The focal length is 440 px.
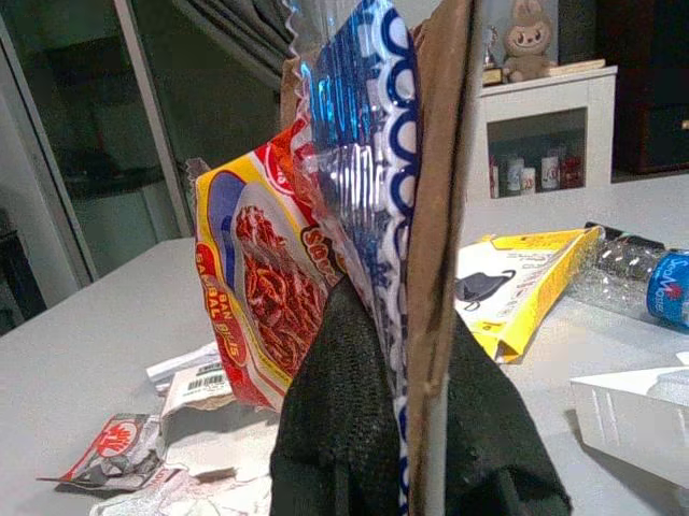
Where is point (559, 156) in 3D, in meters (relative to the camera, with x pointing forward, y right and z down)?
(1.140, 0.561, -0.260)

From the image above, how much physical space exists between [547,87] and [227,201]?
3.586 ft

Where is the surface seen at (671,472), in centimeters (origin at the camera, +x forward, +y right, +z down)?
(16.6, 12.5, 8.3)

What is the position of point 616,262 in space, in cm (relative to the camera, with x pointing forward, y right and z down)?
(34.9, 21.8, 0.6)

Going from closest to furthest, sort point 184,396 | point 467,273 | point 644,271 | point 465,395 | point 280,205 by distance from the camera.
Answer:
point 465,395 → point 280,205 → point 184,396 → point 644,271 → point 467,273

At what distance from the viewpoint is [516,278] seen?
36.9 centimetres

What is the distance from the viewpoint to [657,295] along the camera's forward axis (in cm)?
30.2

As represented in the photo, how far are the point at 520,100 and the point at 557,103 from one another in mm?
88

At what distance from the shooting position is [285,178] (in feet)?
0.380

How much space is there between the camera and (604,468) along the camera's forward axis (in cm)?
20.6

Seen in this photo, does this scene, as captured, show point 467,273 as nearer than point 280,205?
No

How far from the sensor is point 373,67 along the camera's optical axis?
66 mm

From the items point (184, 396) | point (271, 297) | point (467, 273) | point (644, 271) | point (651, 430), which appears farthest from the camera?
point (467, 273)

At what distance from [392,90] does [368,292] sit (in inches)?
1.19

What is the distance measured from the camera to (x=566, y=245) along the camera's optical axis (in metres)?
0.367

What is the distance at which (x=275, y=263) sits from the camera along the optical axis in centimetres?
13.3

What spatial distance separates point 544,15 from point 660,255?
1.199 meters

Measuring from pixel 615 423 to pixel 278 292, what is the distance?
163 mm

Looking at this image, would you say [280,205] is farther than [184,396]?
No

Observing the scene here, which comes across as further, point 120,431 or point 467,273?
point 467,273

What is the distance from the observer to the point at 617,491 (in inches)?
7.61

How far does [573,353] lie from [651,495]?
0.386 feet

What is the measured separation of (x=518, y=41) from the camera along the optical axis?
1258mm
